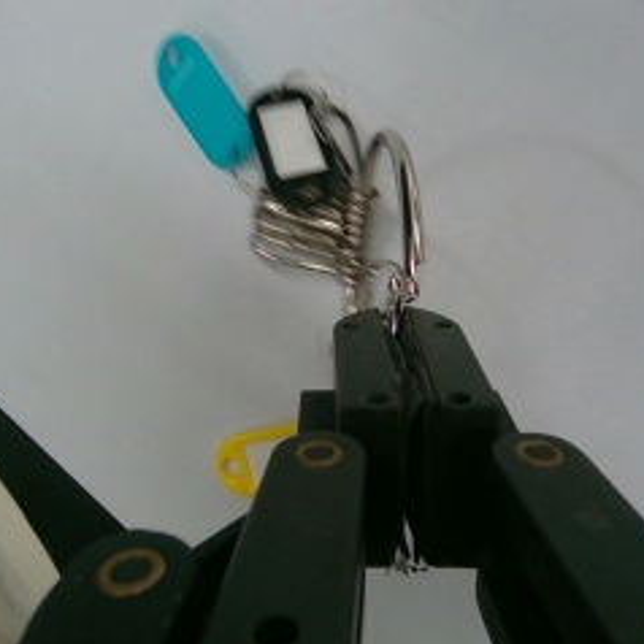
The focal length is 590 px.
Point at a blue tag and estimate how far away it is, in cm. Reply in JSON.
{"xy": [201, 82], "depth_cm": 19.1}
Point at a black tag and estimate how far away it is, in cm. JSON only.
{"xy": [288, 133], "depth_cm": 17.8}
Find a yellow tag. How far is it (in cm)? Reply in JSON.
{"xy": [244, 458], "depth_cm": 20.4}
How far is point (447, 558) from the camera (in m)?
0.083
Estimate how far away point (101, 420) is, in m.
0.218
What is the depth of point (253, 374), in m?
0.202
